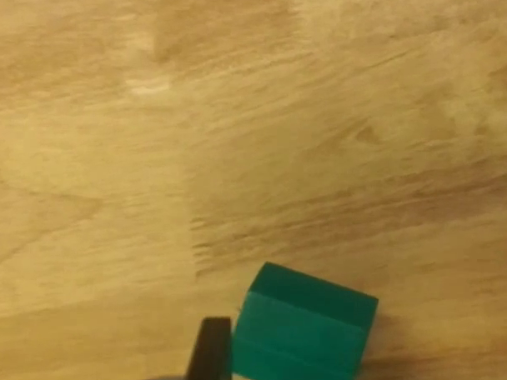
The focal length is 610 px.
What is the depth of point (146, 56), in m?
0.241
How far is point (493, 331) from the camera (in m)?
0.209
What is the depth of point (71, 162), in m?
0.238
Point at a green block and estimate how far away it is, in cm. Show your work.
Position in the image: (304, 322)
Edges: (240, 315), (361, 356)
Size in pixels = √((361 − 240)² + (356 − 315)²) = 128 px
Actual size ≈ 3.7 cm
Depth = focal length × actual size / size in pixels = 610 × 3.7 / 128 = 17.6 cm
